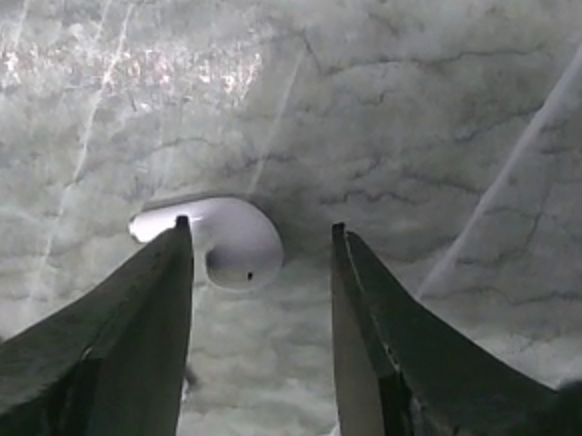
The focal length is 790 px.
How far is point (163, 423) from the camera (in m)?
0.12
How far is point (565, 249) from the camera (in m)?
0.15
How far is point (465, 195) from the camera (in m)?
0.15
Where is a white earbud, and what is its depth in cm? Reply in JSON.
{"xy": [235, 235], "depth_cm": 15.4}
